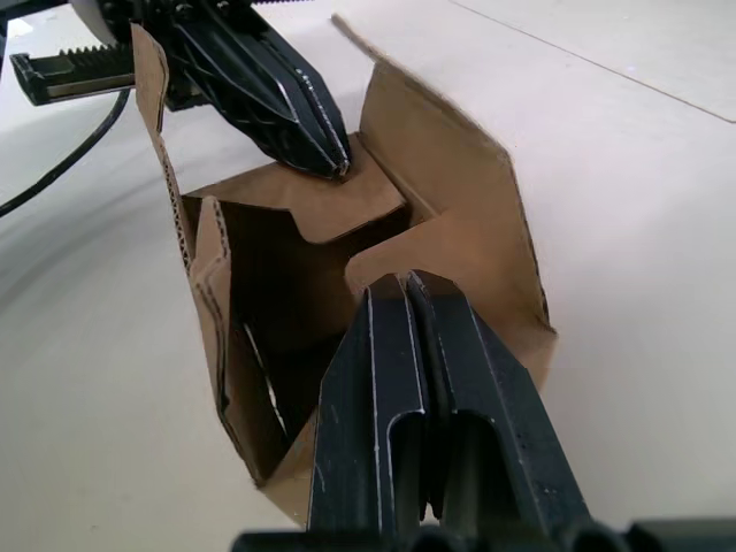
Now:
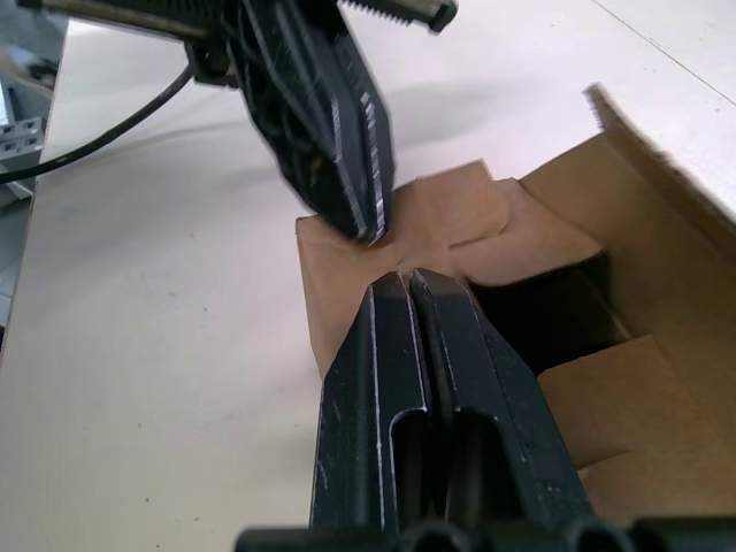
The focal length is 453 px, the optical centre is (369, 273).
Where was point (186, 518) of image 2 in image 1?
[120, 505]
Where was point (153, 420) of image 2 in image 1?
[86, 430]
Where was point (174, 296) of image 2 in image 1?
[100, 322]
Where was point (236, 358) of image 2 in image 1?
[159, 360]
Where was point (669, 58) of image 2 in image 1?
[525, 31]
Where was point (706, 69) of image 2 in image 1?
[556, 34]
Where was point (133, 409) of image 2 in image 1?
[68, 425]
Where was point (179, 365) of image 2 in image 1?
[108, 378]
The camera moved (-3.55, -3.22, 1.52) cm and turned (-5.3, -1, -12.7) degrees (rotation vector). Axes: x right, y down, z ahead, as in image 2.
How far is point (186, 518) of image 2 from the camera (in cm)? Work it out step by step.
In image 1: (120, 505)
Lens distortion: small
Without the rotation = (120, 505) rotated by (5.3, 1, 12.7) degrees = (101, 397)
Disparity in y = 397 - 518 = -121 px
Pixels from centre = 397 - 273 = 124 px
Depth = (focal length * move down - pixels from centre * move ahead) / disparity = (453 * (-3.22) - 124 * 1.52) / (-121) = (-1458.66 - 188.48) / (-121) = -1647.14 / (-121) = 13.6 cm
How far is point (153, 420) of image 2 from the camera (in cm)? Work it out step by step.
In image 1: (86, 430)
Lens distortion: small
Without the rotation = (86, 430) rotated by (5.3, 1, 12.7) degrees = (80, 321)
Disparity in y = 321 - 420 = -99 px
Pixels from centre = 321 - 273 = 48 px
Depth = (focal length * move down - pixels from centre * move ahead) / disparity = (453 * (-3.22) - 48 * 1.52) / (-99) = (-1458.66 - 72.96) / (-99) = -1531.62 / (-99) = 15.5 cm
